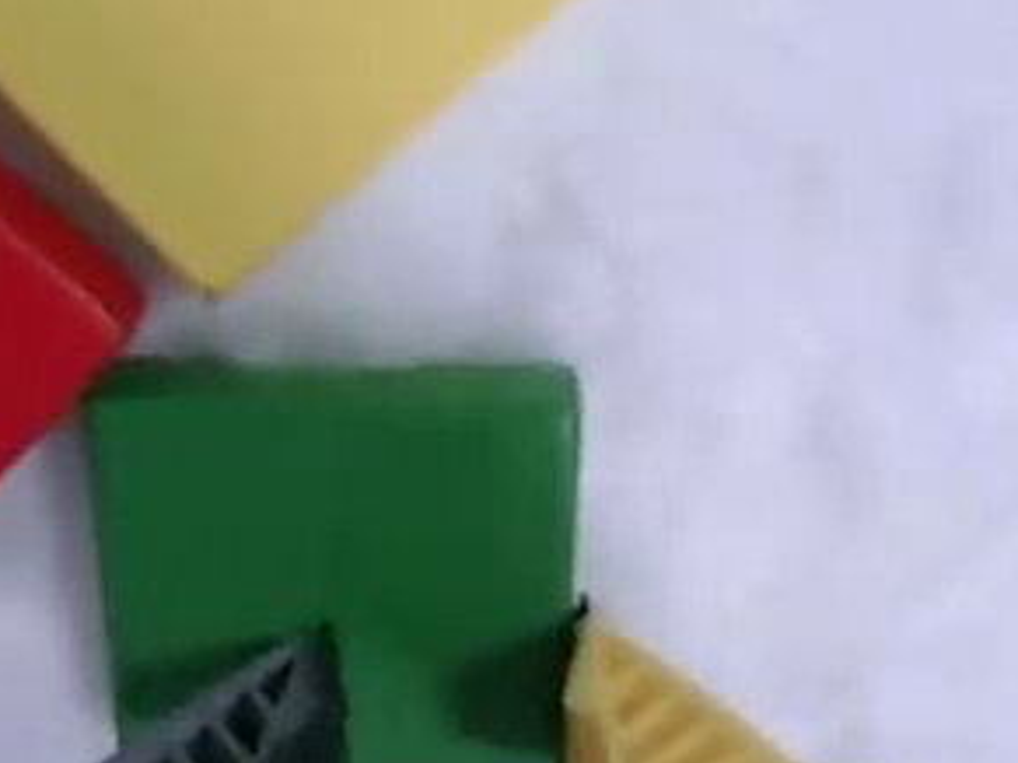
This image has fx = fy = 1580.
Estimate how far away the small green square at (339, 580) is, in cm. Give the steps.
True span ≈ 3.6 cm
Edges: (100, 575), (575, 585)
Span in pixels = √((575 − 100)² + (585 − 575)²) = 475 px
Depth = focal length × true span ÷ span in pixels = 1580 × 3.6 ÷ 475 = 12.0 cm
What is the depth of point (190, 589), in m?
0.12
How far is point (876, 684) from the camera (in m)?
0.13
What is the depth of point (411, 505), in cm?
11.8
